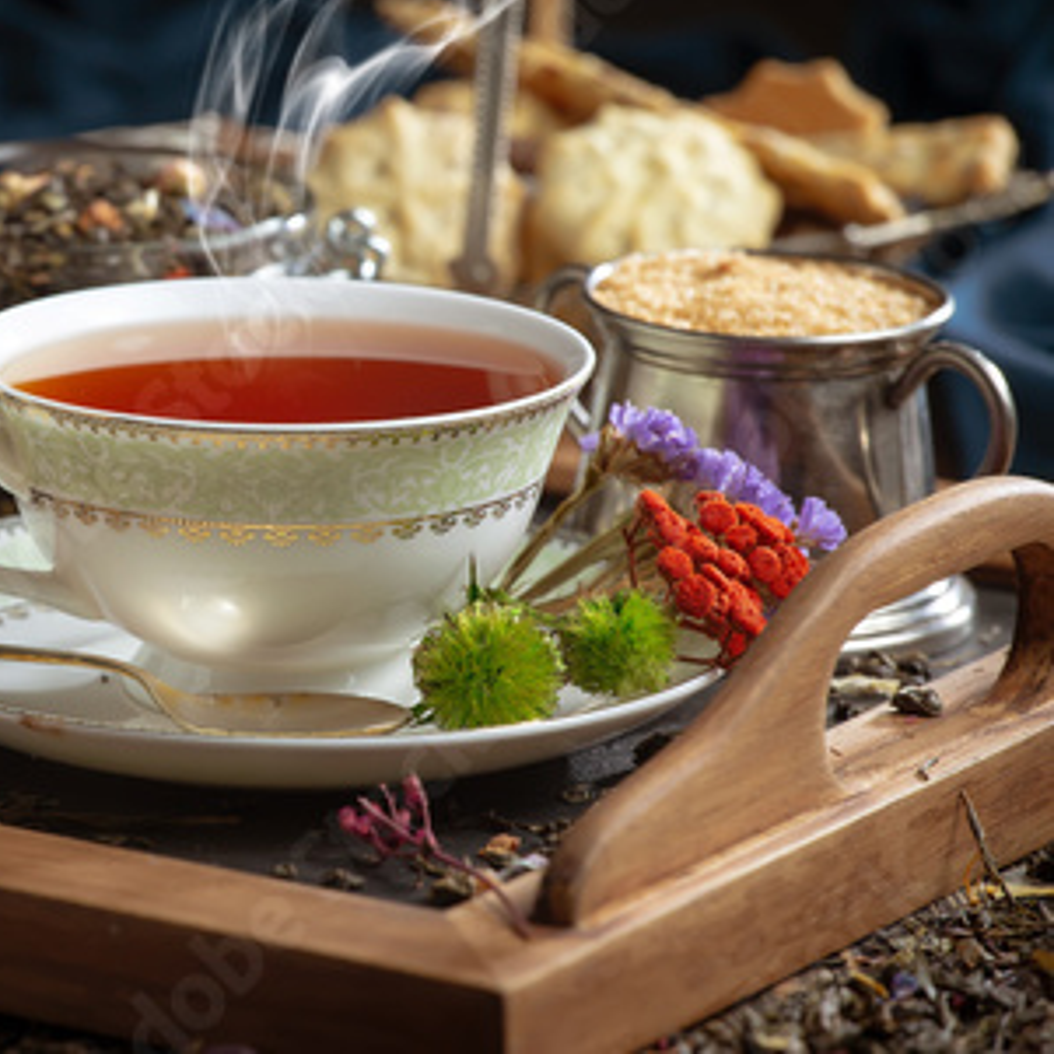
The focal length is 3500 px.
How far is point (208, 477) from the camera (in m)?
0.56
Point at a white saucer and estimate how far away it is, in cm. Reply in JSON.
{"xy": [145, 730], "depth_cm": 54.9}
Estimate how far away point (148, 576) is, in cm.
57.3
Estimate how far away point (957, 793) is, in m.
0.56
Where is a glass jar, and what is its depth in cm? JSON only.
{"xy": [19, 267], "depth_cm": 68.3}
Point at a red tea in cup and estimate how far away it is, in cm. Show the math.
Location: (306, 379)
Edge pixels: (19, 386), (558, 372)
Size in the image = sqrt((558 - 19)^2 + (386 - 372)^2) = 539 px
Physical size: about 9.3 cm
Depth = focal length * physical size / size in the image = 3500 * 9.3 / 539 = 60.4 cm
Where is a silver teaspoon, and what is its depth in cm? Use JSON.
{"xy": [40, 656], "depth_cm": 57.6}
